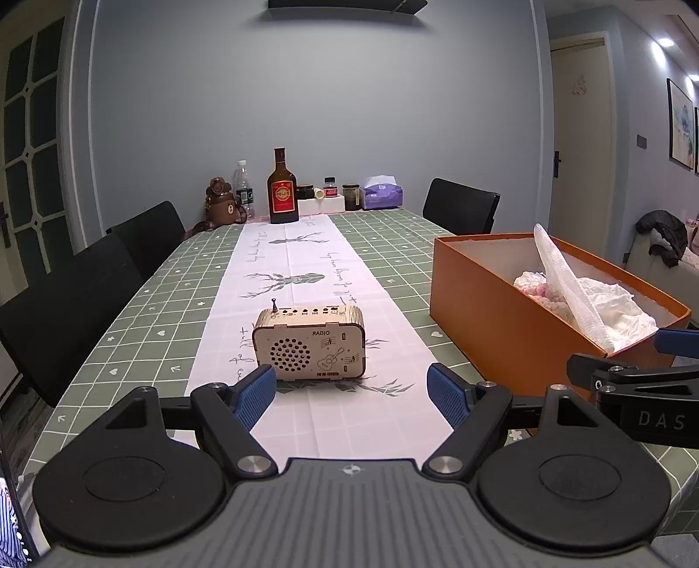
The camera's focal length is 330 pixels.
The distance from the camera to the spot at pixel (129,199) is 104cm.
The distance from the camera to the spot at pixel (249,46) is 91cm.
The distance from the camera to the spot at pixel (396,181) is 126cm.
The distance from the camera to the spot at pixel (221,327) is 45cm.
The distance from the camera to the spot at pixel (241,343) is 42cm.
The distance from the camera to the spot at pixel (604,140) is 174cm.
